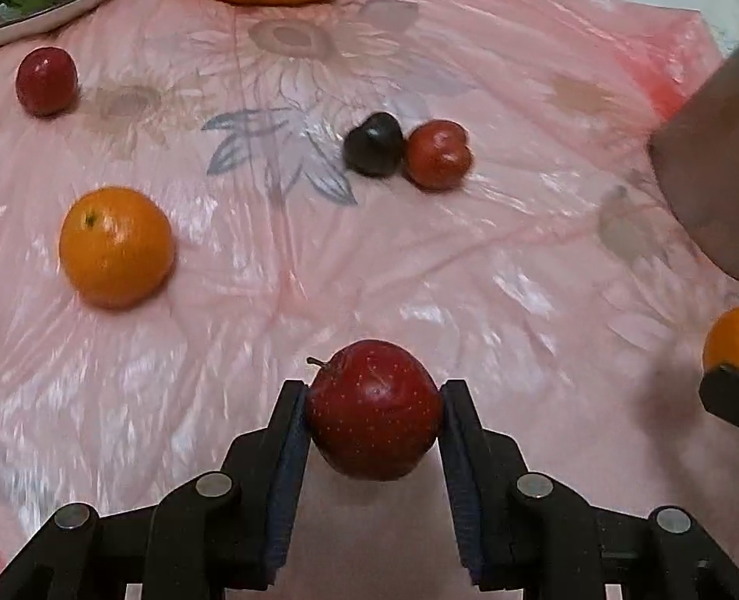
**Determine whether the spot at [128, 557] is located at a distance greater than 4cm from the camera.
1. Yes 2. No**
1.

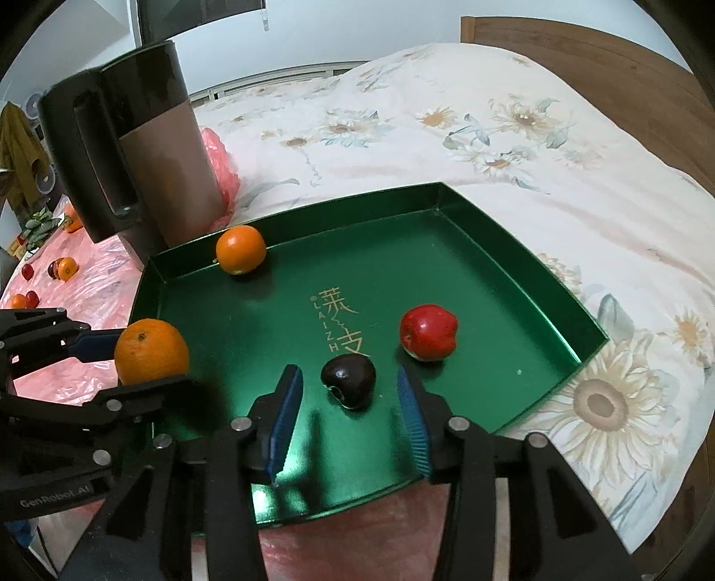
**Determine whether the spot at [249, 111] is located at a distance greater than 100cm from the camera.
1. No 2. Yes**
1.

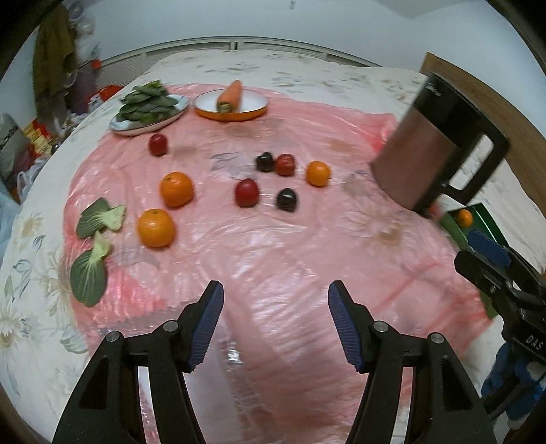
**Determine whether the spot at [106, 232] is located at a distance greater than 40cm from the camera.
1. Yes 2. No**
2.

